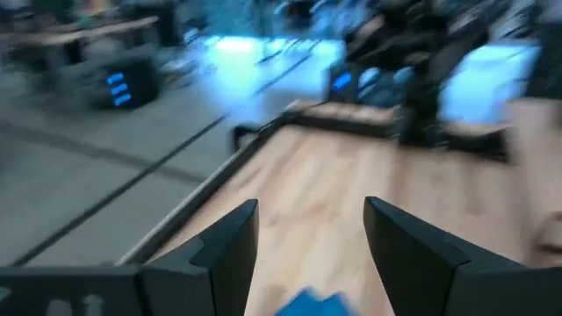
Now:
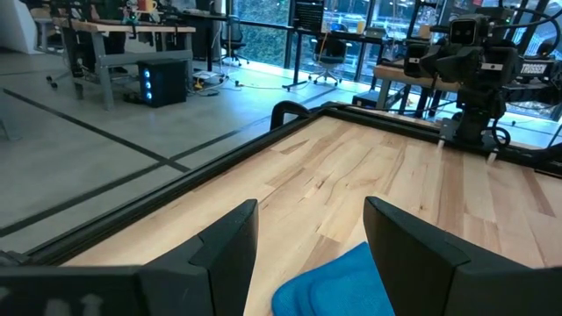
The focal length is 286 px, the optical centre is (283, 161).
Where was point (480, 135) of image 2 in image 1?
[424, 132]
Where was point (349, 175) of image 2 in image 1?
[300, 204]
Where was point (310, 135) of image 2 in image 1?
[265, 159]
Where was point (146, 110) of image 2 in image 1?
[122, 115]
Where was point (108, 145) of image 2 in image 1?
[92, 160]
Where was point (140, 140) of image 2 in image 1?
[122, 148]
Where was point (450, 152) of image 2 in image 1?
[403, 151]
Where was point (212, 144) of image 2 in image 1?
[194, 140]
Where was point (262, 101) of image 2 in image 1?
[239, 82]
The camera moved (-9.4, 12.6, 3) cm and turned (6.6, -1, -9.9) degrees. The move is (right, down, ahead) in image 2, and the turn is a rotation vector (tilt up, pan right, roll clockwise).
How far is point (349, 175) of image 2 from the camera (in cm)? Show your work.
In image 1: (300, 204)
Lens distortion: small
Without the rotation = (300, 204) rotated by (-6.6, 1, 9.9) degrees = (295, 241)
Disparity in y = 241 - 175 = 66 px
Pixels from centre = 241 - 161 = 80 px
Depth = (focal length * move down - pixels from centre * move ahead) / disparity = (286 * 12.6 - 80 * 3) / 66 = (3603.6 - 240) / 66 = 3363.6 / 66 = 51.0 cm
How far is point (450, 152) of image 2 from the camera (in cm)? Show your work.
In image 1: (403, 151)
Lens distortion: small
Without the rotation = (403, 151) rotated by (-6.6, 1, 9.9) degrees = (407, 205)
Disparity in y = 205 - 152 = 53 px
Pixels from centre = 205 - 161 = 44 px
Depth = (focal length * move down - pixels from centre * move ahead) / disparity = (286 * 12.6 - 44 * 3) / 53 = (3603.6 - 132) / 53 = 3471.6 / 53 = 65.5 cm
